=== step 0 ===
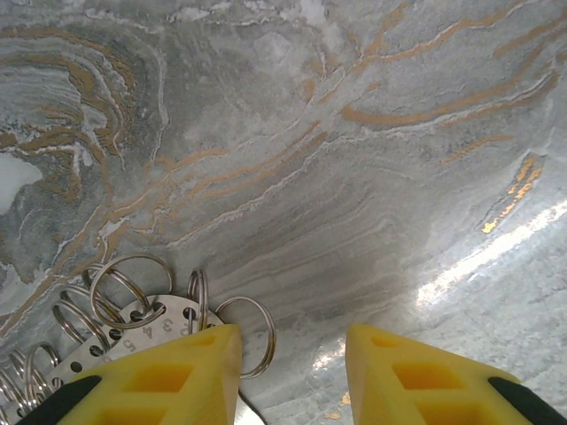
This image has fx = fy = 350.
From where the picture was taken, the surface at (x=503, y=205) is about 92 mm away.
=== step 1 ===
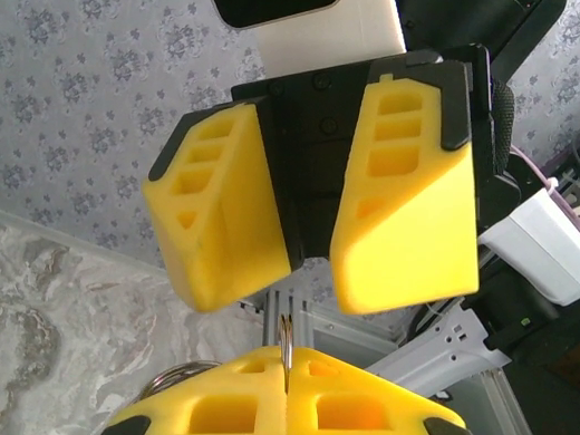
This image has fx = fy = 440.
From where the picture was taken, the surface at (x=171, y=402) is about 68 mm away.
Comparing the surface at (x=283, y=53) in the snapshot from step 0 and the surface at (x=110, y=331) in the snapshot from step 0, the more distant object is the surface at (x=110, y=331) in the snapshot from step 0.
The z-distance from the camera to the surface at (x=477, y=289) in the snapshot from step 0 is 97 mm.
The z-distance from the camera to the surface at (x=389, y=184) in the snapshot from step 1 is 87 mm.
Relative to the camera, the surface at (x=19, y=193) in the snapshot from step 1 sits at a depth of 719 mm.
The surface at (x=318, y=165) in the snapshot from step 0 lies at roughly 96 mm from the camera.
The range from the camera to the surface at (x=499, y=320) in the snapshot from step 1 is 426 mm.
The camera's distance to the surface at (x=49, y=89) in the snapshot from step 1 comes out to 617 mm.
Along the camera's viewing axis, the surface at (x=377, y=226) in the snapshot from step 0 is 97 mm out.
